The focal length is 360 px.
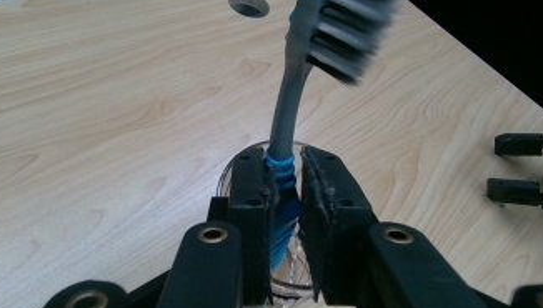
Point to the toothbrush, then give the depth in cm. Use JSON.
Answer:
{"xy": [287, 125], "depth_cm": 9.9}

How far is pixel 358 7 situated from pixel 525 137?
1.238 ft

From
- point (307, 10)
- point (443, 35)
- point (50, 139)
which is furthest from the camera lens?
point (443, 35)

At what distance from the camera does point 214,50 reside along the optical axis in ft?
1.19

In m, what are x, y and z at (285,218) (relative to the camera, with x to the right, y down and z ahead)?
(0.004, 0.020, 0.110)

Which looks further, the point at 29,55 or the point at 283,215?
the point at 29,55

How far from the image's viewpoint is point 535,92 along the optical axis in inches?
22.50

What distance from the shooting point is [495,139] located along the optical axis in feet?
1.29

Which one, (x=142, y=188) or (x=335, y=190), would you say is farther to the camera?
(x=142, y=188)

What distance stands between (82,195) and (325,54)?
220 mm

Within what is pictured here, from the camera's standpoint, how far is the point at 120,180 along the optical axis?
0.26m

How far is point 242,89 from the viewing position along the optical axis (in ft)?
1.13

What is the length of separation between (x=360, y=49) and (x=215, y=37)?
0.32 m

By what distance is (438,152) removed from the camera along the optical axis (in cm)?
37.5

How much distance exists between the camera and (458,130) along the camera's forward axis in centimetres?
40.5

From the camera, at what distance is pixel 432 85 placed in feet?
1.44

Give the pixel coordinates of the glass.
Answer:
(287, 283)

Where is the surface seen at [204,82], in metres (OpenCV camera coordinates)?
(-0.063, -0.067, 0.336)
